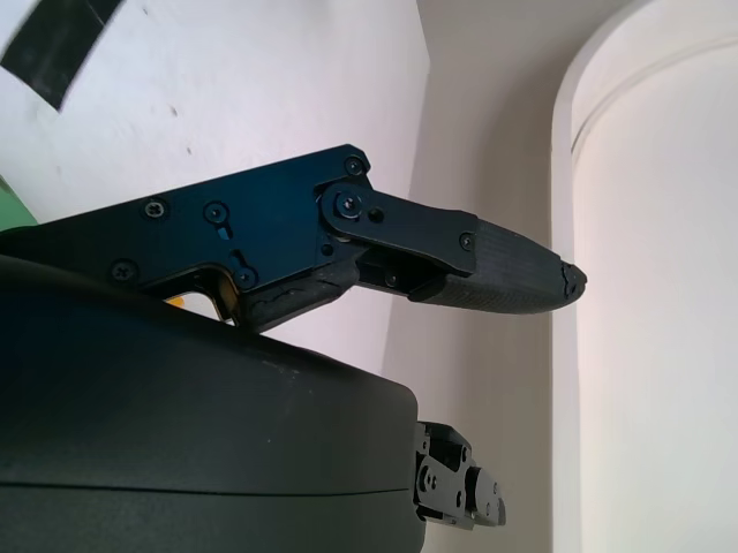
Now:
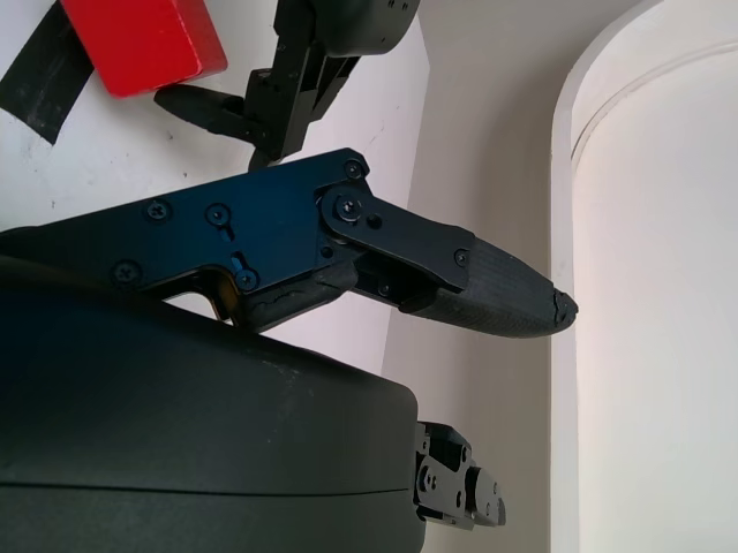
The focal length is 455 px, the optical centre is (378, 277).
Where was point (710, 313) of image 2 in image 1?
[714, 304]
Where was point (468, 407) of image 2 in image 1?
[472, 399]
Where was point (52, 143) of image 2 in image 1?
[57, 109]
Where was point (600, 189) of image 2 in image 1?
[601, 183]
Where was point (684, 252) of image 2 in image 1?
[686, 244]
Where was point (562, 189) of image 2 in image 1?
[563, 181]
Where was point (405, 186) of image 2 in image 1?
[405, 181]
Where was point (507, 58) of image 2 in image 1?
[507, 53]
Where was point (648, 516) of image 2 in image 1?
[655, 507]
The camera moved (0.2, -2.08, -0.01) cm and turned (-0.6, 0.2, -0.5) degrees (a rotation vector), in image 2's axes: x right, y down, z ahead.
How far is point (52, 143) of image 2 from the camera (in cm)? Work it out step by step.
Same point in image 1: (57, 109)
Lens distortion: small
With the camera's turn undone = (57, 109) rotated by (0.6, -0.2, 0.5) degrees = (55, 100)
Parallax in y = 100 − 143 = -43 px
Pixels from centre = 100 − 277 = -177 px
Depth = (focal length × move down − pixels from centre × move ahead) / parallax = (455 × (-2.08) − (-177) × (-0.01)) / (-43) = (-946.4 − 1.77) / (-43) = -948.17 / (-43) = 22.1 cm
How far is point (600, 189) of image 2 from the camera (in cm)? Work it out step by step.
Same point in image 1: (601, 183)
Lens distortion: small
With the camera's turn undone = (601, 183) rotated by (0.6, -0.2, 0.5) degrees = (600, 180)
Parallax in y = 180 − 189 = -9 px, too small to triangulate
Depth ≈ 104.0 cm
